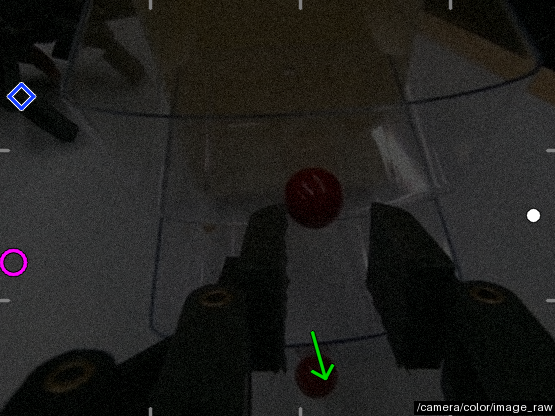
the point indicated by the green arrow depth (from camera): 145 mm
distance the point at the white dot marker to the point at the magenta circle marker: 332 mm
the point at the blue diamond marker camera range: 293 mm
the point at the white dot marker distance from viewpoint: 239 mm
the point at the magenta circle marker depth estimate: 238 mm
